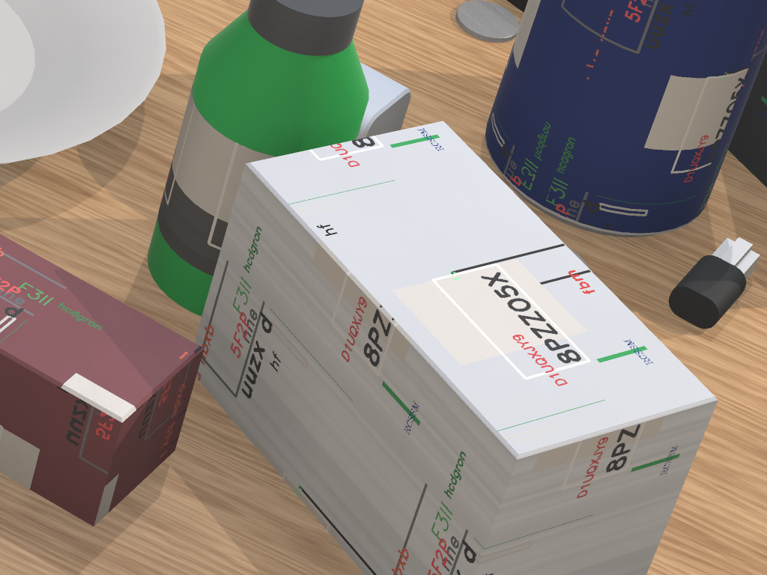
1. Check if the plug at pixel <714, 284> is closer to camera than the box at pixel <443, 367>.
Nope.
2. what's the real distance the spot at <242, 550> to the coin at pixel <487, 21>
Around 28.9 cm.
3. Give the depth of the bottle at pixel <251, 115> relative to the camera.
Around 92.0 cm.
4. Checking: how far is the spot at <242, 550> from my camera right now?
Around 88.8 cm.
5. Please verify whether the lens is less than 200 cm from the coin at pixel <487, 21>.
Yep.
